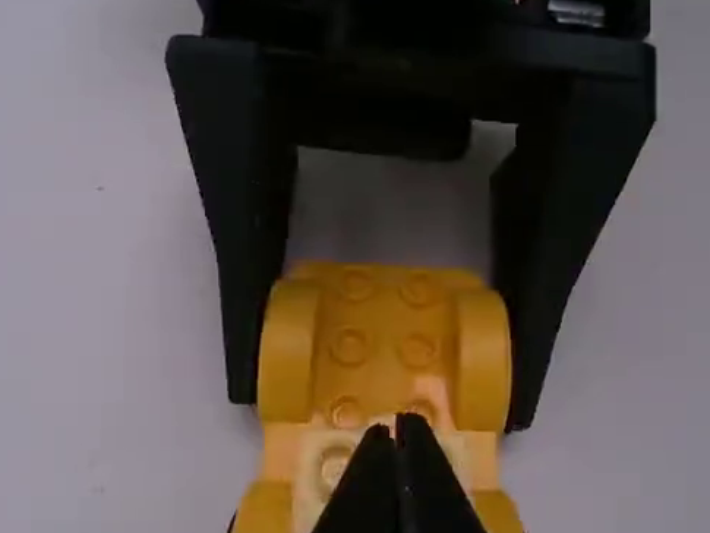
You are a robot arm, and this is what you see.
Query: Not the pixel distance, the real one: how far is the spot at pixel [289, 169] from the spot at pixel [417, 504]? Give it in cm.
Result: Roughly 11.6 centimeters.
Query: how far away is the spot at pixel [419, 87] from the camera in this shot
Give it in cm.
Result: Roughly 13.1 centimeters.
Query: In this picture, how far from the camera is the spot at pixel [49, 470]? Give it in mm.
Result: Roughly 142 millimeters.
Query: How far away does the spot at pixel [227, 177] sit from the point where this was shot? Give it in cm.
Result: Roughly 11.8 centimeters.
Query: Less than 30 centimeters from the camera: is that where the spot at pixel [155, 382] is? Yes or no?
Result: Yes.
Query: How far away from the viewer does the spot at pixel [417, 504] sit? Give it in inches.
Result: Roughly 2.6 inches.
